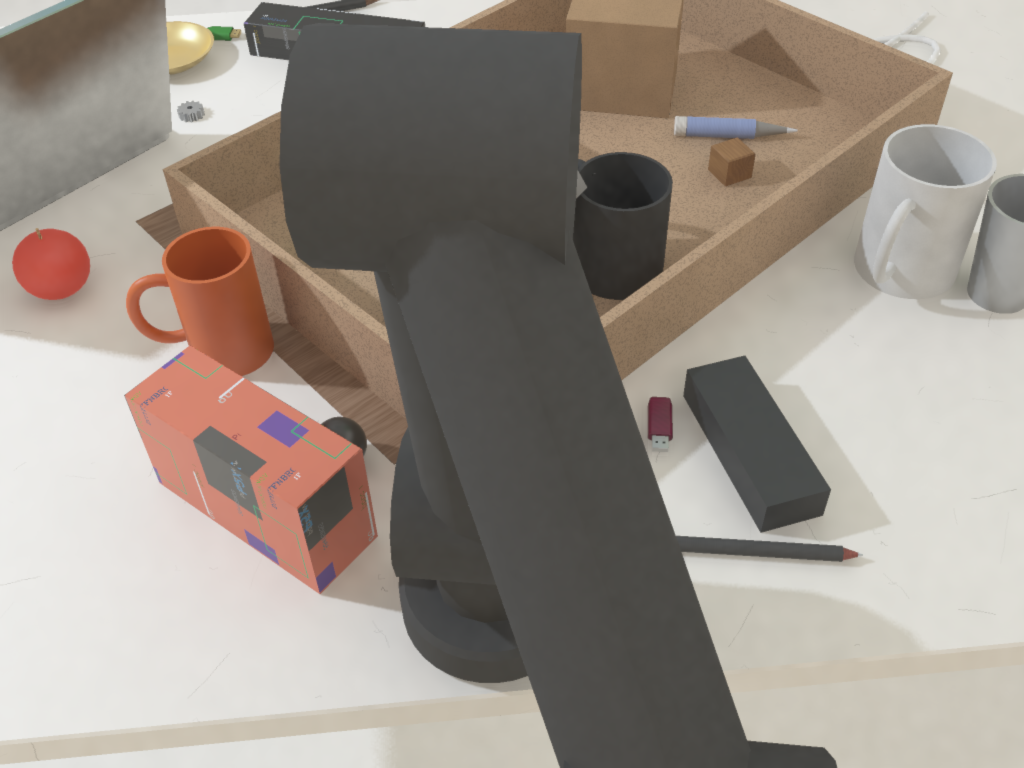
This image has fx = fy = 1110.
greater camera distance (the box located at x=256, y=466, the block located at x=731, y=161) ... the block
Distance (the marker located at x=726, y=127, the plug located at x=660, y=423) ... 38.3 cm
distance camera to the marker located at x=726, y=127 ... 107.2 cm
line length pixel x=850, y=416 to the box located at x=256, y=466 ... 44.3 cm
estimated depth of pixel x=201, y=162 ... 95.9 cm
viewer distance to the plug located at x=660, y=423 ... 82.7 cm
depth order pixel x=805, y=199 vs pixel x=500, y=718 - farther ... pixel x=500, y=718
